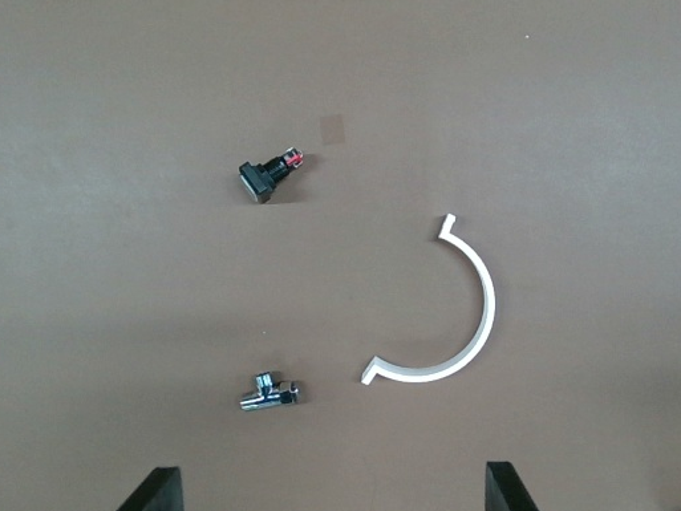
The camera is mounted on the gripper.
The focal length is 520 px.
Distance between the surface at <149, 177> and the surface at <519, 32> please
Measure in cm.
Looks like 40.9cm.
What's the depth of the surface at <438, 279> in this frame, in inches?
I'd estimate 21.0in.
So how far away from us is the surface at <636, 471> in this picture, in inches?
Maybe 20.5in.
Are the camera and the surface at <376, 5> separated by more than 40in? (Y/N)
N
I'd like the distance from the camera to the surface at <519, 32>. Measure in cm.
Estimated at 51.6cm.
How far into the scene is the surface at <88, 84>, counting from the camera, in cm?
It's roughly 56.2cm from the lens.
